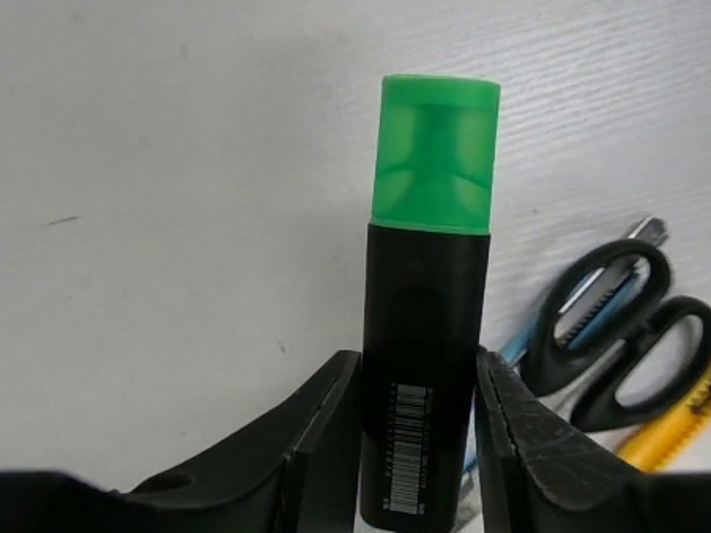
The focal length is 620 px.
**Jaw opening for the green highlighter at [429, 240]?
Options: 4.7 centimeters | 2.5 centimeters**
2.5 centimeters

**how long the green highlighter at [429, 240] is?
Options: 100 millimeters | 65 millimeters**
100 millimeters

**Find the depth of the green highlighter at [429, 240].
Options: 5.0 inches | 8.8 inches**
5.0 inches

